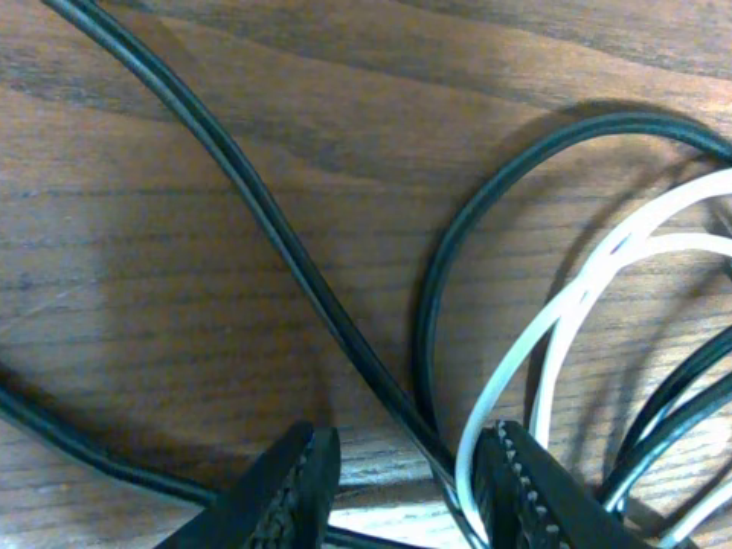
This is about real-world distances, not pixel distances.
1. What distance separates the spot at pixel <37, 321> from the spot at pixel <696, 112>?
Roughly 14.6cm
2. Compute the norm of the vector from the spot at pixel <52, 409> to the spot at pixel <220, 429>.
Roughly 2.8cm
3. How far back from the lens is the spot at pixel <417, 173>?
Roughly 10.0cm
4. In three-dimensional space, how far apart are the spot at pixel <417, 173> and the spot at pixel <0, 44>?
Roughly 7.3cm
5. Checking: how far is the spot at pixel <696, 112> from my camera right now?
Roughly 11.3cm
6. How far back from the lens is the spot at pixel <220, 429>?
Roughly 9.7cm
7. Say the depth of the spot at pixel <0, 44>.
Roughly 8.4cm
